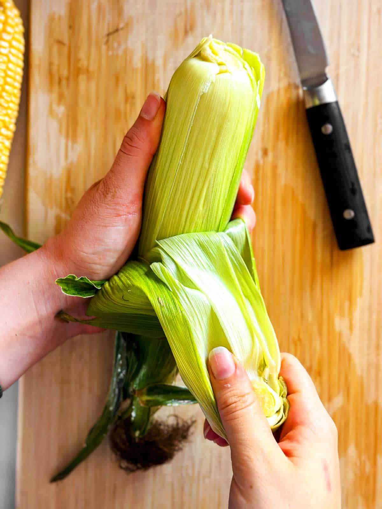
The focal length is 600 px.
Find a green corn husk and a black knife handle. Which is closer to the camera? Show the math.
Green corn husk: at (194, 235), depth ≈ 33.8 cm
Black knife handle: at (340, 176), depth ≈ 41.7 cm
Comparison: 33.8 < 41.7
Answer: green corn husk
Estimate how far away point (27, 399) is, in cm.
43.9
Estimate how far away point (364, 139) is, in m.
0.432
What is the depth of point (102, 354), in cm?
43.9
